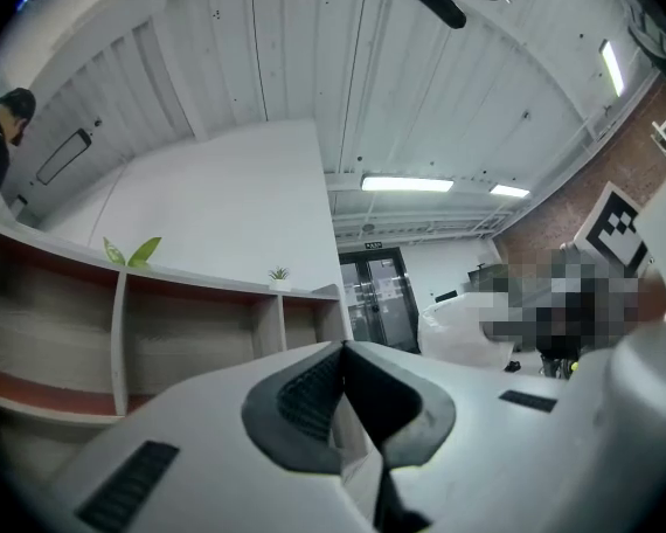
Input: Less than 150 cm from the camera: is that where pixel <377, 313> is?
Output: No
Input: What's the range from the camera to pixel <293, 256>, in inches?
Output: 32.0
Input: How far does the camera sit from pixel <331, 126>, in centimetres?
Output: 145.9
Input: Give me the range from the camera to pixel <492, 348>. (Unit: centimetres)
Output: 14.0
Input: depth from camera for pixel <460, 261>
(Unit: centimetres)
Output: 387.2
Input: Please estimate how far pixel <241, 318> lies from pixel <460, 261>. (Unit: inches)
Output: 192.7
